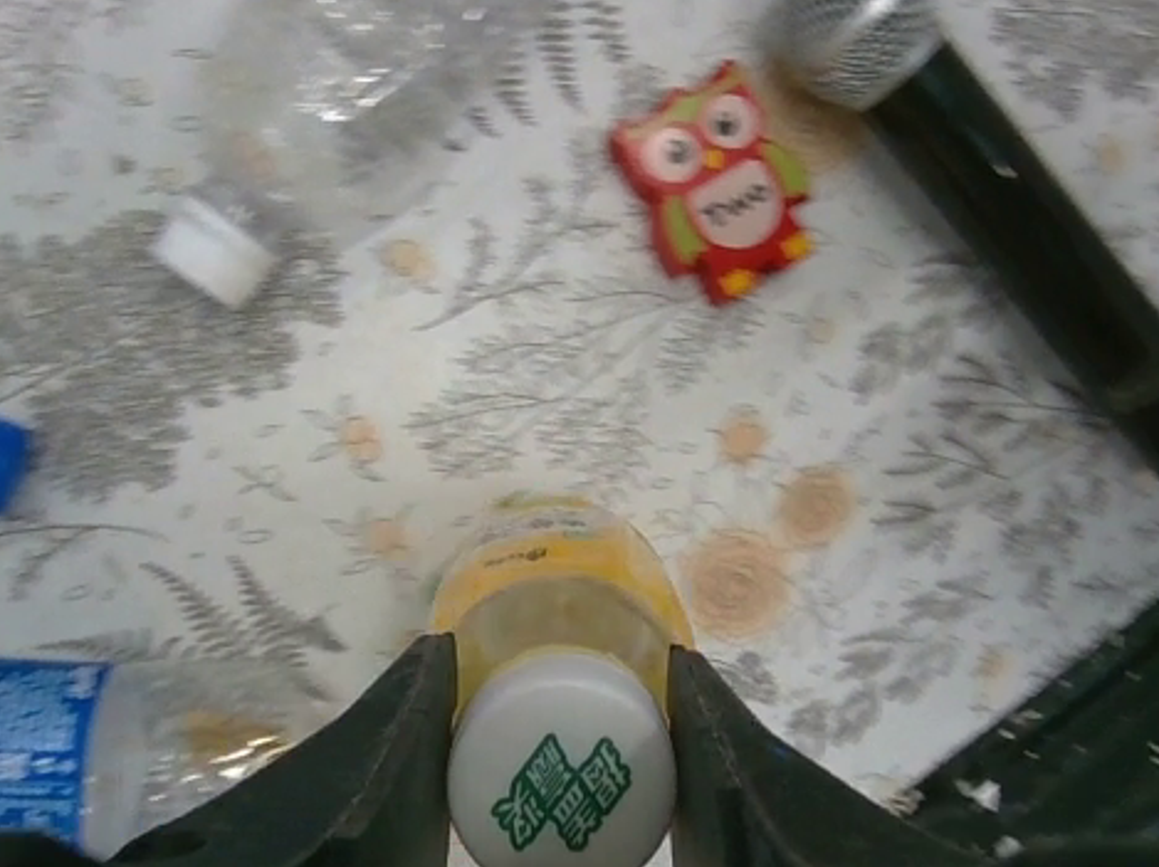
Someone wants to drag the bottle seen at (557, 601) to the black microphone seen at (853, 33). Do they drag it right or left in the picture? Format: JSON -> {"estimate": "right"}
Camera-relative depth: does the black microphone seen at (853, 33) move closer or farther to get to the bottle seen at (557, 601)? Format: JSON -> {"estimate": "closer"}
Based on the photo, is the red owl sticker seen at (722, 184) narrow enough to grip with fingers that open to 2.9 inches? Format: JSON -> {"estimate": true}
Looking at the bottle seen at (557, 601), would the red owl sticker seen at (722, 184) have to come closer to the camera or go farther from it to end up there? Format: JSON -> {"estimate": "closer"}
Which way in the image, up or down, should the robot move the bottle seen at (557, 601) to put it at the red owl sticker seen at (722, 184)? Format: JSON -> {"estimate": "up"}
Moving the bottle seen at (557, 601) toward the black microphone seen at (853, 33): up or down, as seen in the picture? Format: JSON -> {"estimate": "up"}
